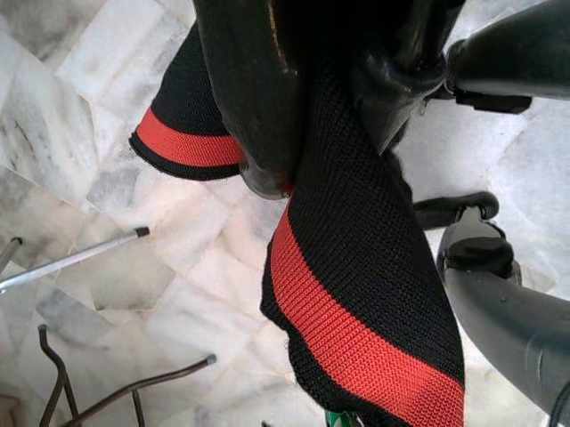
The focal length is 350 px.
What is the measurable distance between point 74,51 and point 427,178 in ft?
2.945

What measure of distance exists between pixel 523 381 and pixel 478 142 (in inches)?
22.05

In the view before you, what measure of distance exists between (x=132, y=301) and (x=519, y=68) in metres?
1.061

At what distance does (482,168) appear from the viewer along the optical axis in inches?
29.16

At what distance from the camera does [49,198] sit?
3.283 feet

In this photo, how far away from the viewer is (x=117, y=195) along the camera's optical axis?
3.115 ft

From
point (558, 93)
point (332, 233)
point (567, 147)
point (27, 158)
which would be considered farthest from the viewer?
point (27, 158)

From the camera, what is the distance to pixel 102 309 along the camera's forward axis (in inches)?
42.41

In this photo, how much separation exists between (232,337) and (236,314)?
81 millimetres

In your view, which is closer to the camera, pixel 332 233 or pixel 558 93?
pixel 332 233

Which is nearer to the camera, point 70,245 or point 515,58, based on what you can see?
point 515,58

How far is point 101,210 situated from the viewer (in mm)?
974

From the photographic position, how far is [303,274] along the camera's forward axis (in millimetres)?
67

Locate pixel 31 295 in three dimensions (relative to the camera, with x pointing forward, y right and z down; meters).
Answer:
(1.120, -0.814, 0.244)

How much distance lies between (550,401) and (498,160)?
1.934 ft

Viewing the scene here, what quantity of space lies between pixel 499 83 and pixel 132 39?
2.615 feet

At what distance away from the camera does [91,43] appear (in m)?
0.843

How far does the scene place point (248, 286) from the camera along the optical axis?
0.956 meters

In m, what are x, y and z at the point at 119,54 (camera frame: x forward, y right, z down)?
(0.837, -0.396, -0.397)

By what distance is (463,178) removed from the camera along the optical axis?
754mm

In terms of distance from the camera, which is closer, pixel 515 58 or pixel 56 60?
pixel 515 58

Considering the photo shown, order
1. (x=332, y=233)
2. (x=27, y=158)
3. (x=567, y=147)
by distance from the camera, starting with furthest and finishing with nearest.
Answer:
(x=27, y=158) > (x=567, y=147) > (x=332, y=233)

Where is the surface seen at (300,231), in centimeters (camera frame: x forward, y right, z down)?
(6.5, 0.3, 0.2)
